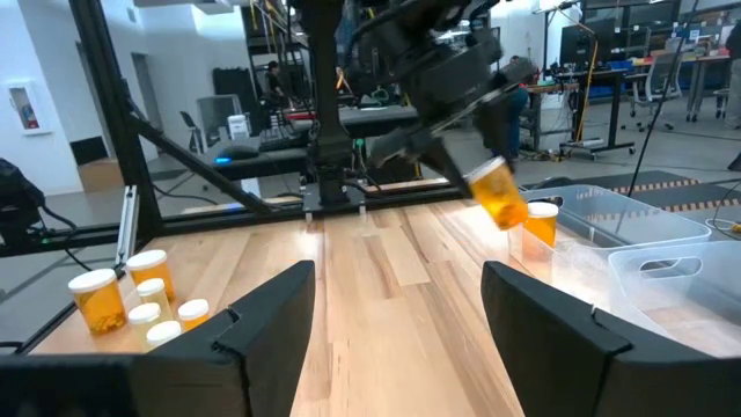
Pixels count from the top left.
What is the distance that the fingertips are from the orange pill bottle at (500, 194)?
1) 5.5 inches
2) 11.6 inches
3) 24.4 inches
2) 11.6 inches

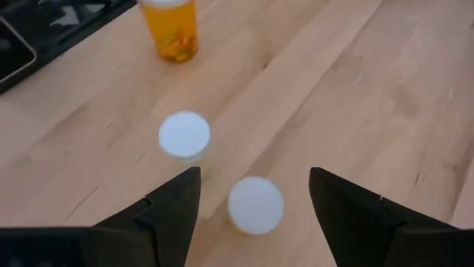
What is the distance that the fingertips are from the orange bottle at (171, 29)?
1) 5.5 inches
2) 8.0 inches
1) 5.5 inches

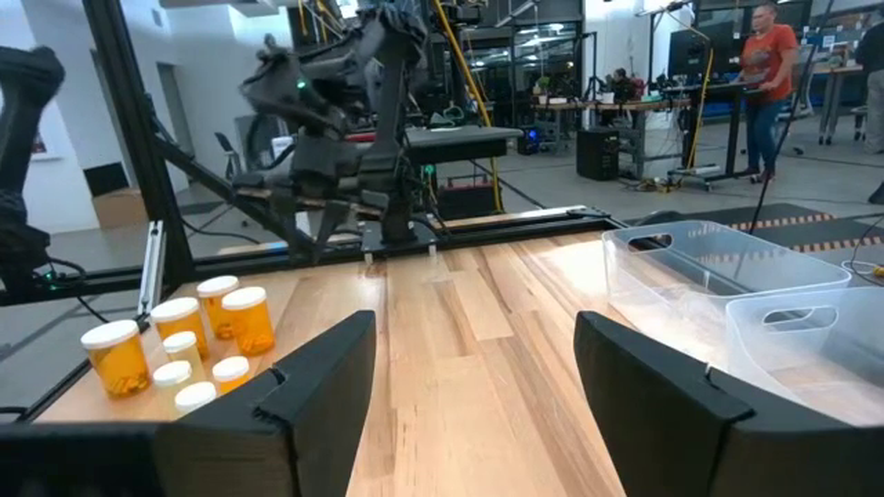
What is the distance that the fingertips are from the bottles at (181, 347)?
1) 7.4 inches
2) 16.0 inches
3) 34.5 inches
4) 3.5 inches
2) 16.0 inches

